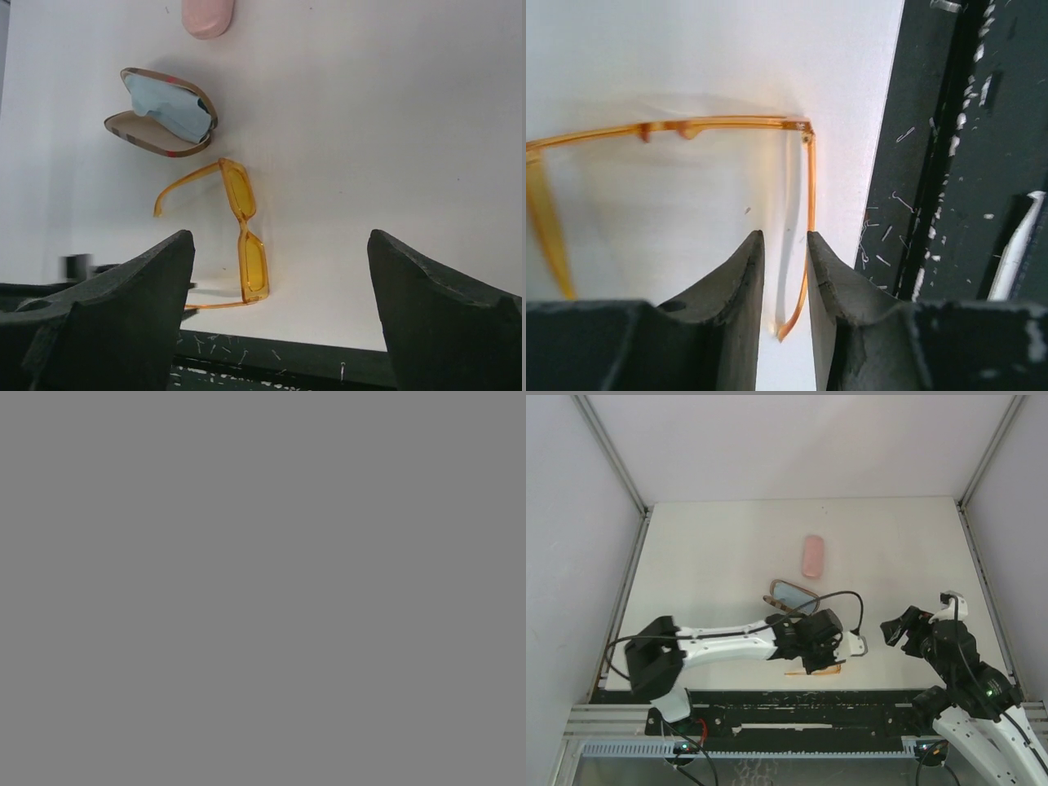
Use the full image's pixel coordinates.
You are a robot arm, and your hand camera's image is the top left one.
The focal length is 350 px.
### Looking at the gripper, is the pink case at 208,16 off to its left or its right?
Left.

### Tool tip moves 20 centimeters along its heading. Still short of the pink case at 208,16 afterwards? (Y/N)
Y.

